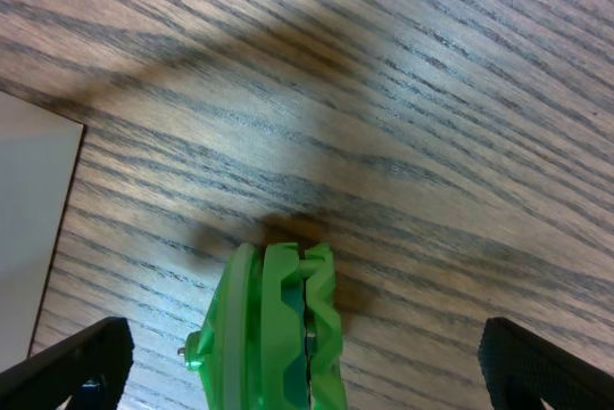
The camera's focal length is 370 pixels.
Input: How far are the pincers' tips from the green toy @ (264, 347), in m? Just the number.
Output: 0.029
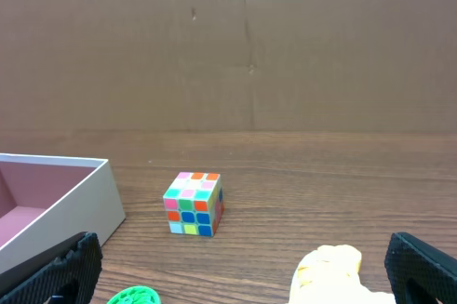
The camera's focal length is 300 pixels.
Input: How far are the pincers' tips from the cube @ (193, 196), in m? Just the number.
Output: 0.262
